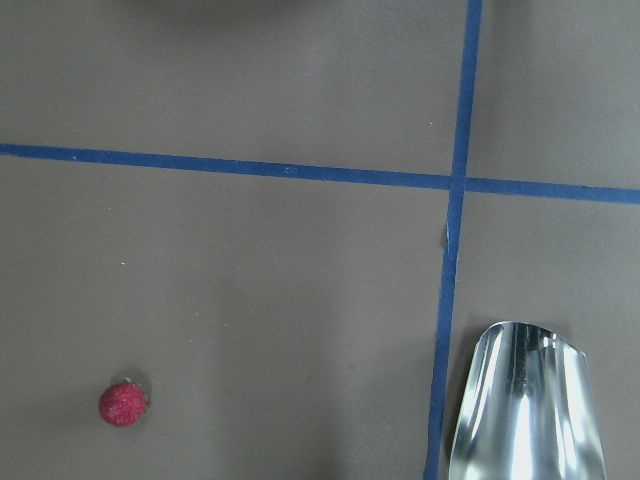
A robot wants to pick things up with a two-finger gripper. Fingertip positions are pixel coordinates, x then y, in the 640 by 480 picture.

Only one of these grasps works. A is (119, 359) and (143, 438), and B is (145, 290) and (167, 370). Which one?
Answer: A

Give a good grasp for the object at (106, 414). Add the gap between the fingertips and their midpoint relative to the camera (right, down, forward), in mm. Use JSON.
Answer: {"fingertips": [[109, 369], [149, 429]], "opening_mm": 53, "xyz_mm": [-142, 119, 342]}

